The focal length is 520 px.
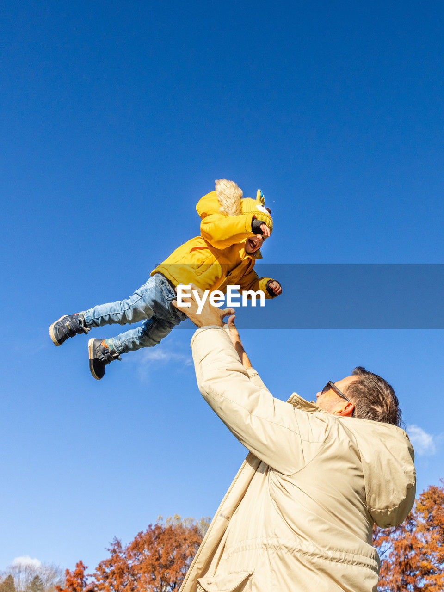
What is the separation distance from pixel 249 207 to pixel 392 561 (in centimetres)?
1703

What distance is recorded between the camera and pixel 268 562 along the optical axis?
2.03m

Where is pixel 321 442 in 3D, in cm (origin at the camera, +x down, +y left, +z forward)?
(61, -41, 216)

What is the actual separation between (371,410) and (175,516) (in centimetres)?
2288

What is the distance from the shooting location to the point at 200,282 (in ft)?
14.7

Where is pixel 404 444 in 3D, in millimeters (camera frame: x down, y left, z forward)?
(657, -806, 2295)

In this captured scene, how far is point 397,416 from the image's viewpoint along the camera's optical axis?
2617 millimetres

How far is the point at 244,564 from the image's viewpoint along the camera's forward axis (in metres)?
2.09

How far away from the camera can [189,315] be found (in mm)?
2762

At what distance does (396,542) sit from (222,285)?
54.0ft

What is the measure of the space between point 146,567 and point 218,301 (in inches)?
770

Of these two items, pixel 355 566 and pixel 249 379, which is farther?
pixel 249 379

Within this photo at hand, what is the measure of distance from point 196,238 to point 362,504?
116 inches

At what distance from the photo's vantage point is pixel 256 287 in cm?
514

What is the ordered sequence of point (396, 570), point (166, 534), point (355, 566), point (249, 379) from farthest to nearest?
1. point (166, 534)
2. point (396, 570)
3. point (249, 379)
4. point (355, 566)

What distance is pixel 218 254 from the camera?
15.1ft

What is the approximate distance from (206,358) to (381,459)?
34.4 inches

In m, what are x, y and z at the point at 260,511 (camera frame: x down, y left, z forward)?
(0.92, -0.16, 2.21)

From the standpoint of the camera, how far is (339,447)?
2176 millimetres

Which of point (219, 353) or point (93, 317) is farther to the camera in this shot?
point (93, 317)

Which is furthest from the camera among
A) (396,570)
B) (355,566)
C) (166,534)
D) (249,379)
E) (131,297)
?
(166,534)

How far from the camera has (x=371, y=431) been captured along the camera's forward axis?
2301 mm

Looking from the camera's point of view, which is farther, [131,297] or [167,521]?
[167,521]
